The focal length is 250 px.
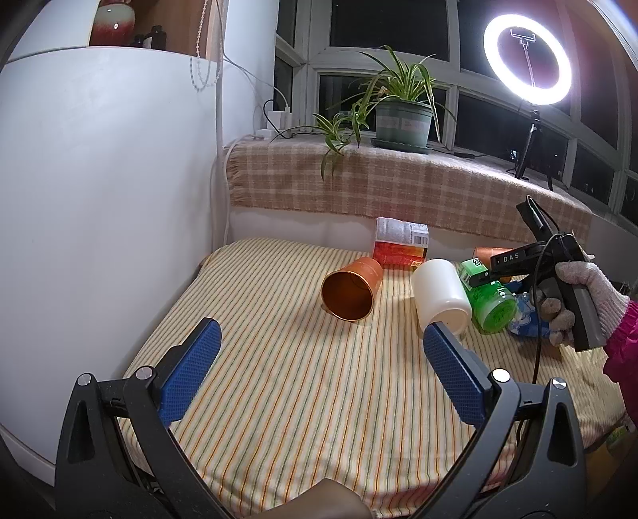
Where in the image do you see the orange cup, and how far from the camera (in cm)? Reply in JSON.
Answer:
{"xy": [351, 289], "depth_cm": 35.1}

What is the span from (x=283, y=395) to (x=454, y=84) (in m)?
1.28

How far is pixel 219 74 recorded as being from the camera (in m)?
0.37

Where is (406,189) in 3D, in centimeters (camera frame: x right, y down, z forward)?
(16.2, -11.9, 42.7)

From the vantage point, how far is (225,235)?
523 mm

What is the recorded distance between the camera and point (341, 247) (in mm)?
514

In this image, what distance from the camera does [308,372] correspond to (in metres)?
0.24

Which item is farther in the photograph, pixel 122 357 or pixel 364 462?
pixel 122 357

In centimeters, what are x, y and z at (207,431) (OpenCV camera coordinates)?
(-10.5, 16.5, 16.8)

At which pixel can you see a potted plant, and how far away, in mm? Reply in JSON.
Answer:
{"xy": [403, 119], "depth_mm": 444}

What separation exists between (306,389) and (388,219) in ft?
0.99

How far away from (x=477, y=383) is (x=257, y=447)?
195 millimetres

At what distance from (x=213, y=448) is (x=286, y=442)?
67mm

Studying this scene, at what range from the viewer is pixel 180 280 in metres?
0.40

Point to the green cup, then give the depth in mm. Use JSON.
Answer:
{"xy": [492, 305], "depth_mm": 263}

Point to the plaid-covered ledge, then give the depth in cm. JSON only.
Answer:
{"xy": [398, 179], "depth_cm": 42.1}

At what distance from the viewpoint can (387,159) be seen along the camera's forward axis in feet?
1.34

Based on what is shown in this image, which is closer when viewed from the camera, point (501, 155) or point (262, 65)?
point (262, 65)

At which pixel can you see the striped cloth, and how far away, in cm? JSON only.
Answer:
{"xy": [278, 379], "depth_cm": 23.3}

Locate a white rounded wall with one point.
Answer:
[99,199]

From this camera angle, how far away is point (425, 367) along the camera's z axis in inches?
9.68

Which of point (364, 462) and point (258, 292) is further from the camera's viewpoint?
point (258, 292)

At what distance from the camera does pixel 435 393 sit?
0.21 m
